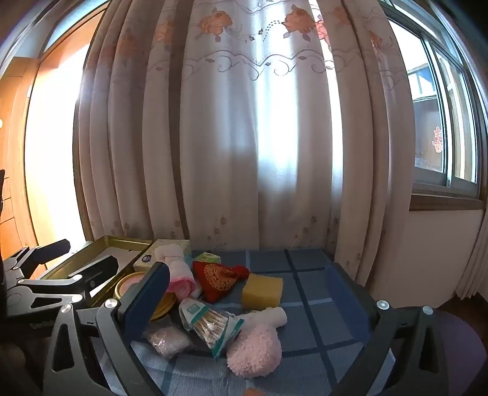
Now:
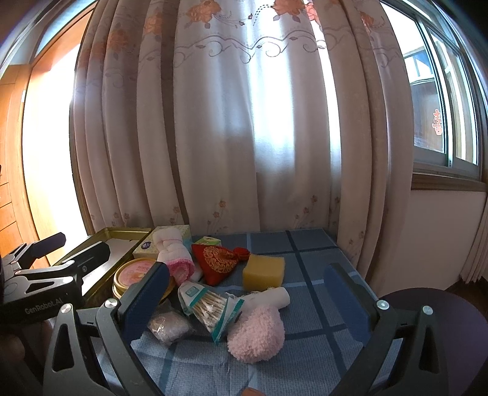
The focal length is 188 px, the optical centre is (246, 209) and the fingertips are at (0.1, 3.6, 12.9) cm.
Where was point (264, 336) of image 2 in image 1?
[263, 354]
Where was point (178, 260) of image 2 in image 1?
[181, 278]
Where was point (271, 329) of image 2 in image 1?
[269, 348]
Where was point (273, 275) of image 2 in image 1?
[271, 295]
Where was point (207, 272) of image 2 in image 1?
[207, 289]
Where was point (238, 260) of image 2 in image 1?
[237, 278]
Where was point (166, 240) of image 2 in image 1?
[168, 256]
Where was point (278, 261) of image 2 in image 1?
[277, 281]
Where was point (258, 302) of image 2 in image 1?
[257, 321]
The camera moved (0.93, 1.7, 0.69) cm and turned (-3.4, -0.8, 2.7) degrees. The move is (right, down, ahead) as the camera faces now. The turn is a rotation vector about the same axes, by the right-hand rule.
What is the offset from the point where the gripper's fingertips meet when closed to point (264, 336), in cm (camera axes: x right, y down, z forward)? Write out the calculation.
Match in image 1: (263, 354)
Lens distortion: too large to triangulate
Depth: about 16.2 cm
Right of the camera: about 1.9 cm
Down from the camera: about 13.2 cm
Offset = (right, down, depth) - fingertips = (1.9, 13.2, 16.2) - (0.1, 3.6, 12.9) = (1.8, 9.6, 3.3) cm
Between the fingers? no
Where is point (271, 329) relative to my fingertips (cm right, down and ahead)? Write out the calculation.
Match in image 1: (269, 348)
Lens distortion: too large to triangulate
Depth: about 16.7 cm
Right of the camera: about 2.7 cm
Down from the camera: about 12.6 cm
Offset = (right, down, depth) - fingertips = (2.7, 12.6, 16.7) - (0.1, 3.6, 12.9) = (2.6, 9.0, 3.8) cm
Between the fingers? no
